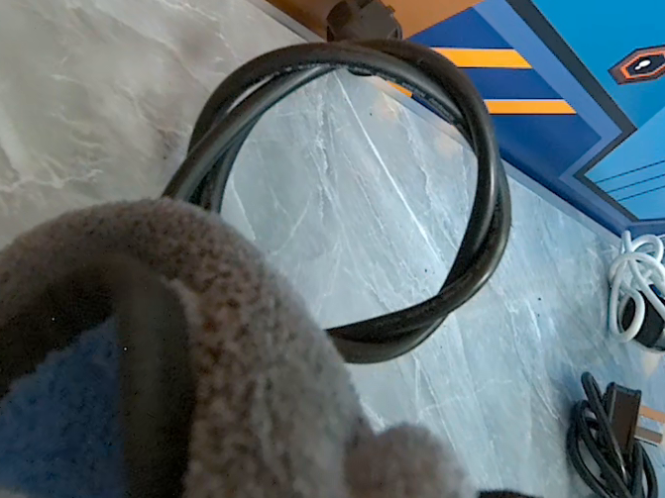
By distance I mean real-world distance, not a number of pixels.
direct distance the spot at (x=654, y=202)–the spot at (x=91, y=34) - 63 centimetres
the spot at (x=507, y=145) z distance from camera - 50 centimetres
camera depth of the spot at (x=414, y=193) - 35 centimetres
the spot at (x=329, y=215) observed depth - 28 centimetres
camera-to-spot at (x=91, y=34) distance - 20 centimetres
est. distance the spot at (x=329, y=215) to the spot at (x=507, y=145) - 27 centimetres
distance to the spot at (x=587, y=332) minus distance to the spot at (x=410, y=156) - 17 centimetres
